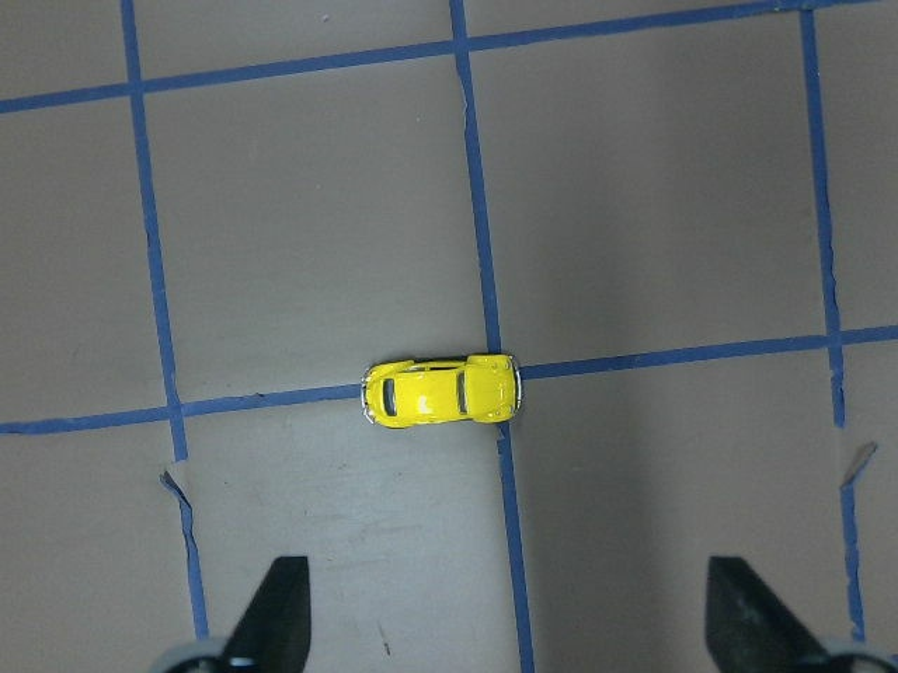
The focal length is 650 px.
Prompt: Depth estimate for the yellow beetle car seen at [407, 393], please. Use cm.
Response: 43.8 centimetres

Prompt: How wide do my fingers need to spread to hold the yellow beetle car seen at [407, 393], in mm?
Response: 43 millimetres

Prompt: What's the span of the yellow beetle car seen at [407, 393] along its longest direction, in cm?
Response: 11.1 centimetres

